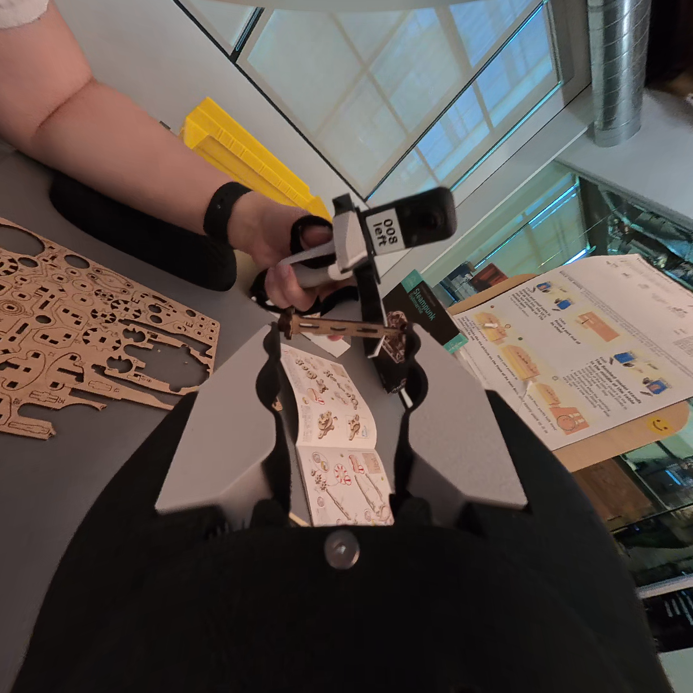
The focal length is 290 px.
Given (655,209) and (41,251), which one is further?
(655,209)

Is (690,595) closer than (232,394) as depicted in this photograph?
No

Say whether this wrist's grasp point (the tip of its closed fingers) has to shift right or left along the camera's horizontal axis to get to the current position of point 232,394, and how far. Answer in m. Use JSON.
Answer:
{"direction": "left", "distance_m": 0.033}

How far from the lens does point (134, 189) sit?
0.266 m

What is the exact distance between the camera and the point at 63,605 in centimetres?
4.7

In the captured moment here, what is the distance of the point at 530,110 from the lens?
294.2 centimetres

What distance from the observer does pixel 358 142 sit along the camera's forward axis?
8.908 feet

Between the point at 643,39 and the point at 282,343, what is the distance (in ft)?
11.250

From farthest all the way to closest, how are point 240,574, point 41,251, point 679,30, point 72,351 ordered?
1. point 679,30
2. point 41,251
3. point 72,351
4. point 240,574

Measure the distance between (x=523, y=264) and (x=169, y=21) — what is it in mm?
4833

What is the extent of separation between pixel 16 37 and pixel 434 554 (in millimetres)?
403

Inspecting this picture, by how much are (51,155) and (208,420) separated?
34.3cm

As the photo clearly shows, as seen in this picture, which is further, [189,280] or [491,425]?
[189,280]

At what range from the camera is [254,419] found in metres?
0.080

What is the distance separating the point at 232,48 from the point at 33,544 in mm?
2989

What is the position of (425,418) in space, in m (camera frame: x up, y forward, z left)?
(-0.020, 0.081, -0.022)

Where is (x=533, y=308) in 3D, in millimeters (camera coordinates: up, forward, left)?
(71, 536, -344)

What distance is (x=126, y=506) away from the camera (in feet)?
0.198

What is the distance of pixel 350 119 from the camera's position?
8.415 feet

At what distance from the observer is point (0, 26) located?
0.676 feet

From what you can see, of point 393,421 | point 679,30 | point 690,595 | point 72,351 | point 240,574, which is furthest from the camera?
point 690,595

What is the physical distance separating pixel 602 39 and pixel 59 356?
3463 millimetres

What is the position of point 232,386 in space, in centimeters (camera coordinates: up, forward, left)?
(-1.3, 9.2, 3.6)

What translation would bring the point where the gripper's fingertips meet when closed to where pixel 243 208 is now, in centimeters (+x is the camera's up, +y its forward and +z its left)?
(11.2, 11.0, 9.2)

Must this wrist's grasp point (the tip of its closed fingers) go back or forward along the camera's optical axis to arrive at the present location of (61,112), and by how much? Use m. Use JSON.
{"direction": "forward", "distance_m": 0.093}

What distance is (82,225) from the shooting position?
27.4cm

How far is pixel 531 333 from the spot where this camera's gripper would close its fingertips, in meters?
0.487
